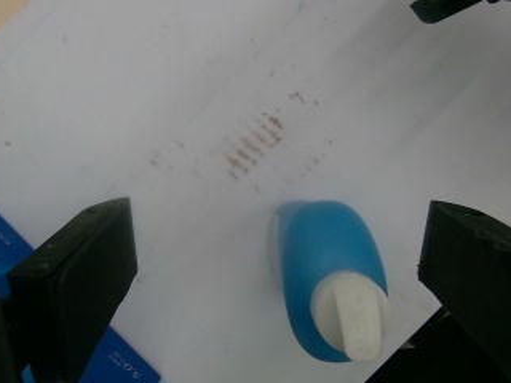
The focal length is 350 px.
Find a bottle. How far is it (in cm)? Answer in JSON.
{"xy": [329, 268], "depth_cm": 16.3}
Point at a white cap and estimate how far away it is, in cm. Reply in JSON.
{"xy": [350, 300], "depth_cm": 14.3}
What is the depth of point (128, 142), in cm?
34.2
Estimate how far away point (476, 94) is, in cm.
33.7
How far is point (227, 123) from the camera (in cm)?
34.1
